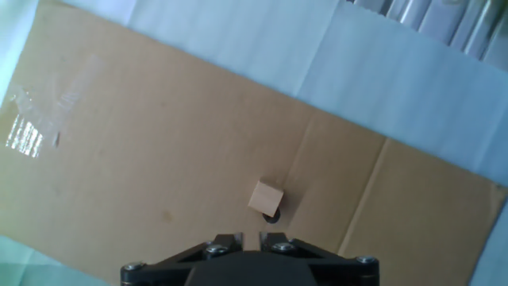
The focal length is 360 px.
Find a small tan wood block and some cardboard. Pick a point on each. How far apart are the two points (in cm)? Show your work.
Small tan wood block: pixel (267, 195), depth ~ 38.6 cm
Cardboard: pixel (178, 131), depth ~ 41.8 cm
Gap across the image ~ 12.3 cm
Depth gap = 41.8 - 38.6 = 3.2 cm
Straight-line distance = sqrt(gap across the image**2 + depth gap**2) = sqrt(12.3**2 + 3.2**2) = 12.7 cm
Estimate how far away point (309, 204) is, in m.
0.410
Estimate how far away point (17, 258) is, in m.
0.437
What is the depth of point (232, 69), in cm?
41.8
